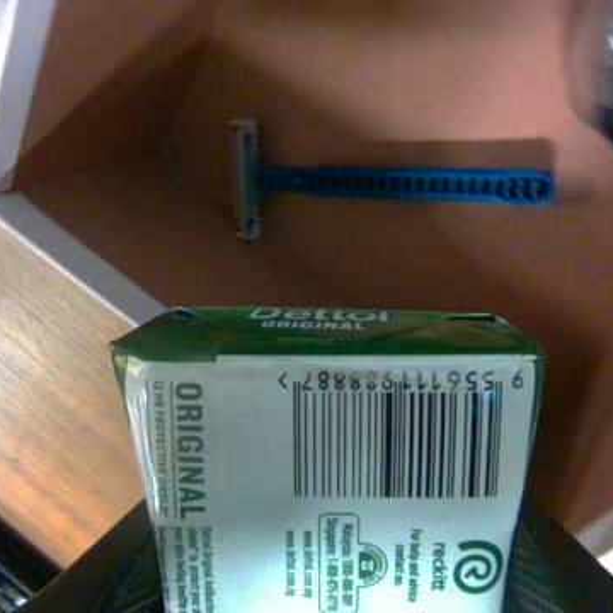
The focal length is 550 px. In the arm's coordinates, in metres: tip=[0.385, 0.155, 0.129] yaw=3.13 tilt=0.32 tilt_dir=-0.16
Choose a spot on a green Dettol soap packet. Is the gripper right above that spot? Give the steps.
Green Dettol soap packet: at (331, 423)
Where the gripper would land: (424, 272)
Offset right in the image ≈ 0.008 m, after correcting for the viewing angle (in raw pixels, the point is left of the landing spot)
Offset up in the image ≈ 0.030 m, after correcting for the viewing angle (in raw pixels, the point is below the landing spot)
Image right, in the arm's axes = (cos(yaw), sin(yaw)) = (cos(3.13), sin(3.13)) = (-1.000, 0.012)
Image up, in the arm's axes = (-sin(yaw), cos(yaw)) = (-0.012, -1.000)
Move = offset right × image right + offset up × image up = 0.008 × (-1.000, 0.012) + 0.030 × (-0.012, -1.000) = (-0.008, -0.030) m
New position = tip + move = (0.385, 0.155) + (-0.008, -0.030) = (0.377, 0.125) m
Distance to move = √((-0.008)² + (-0.030)²) = 0.031 m
Lined up (within 0.02 m)? 0.031 ≥ 0.02, so no
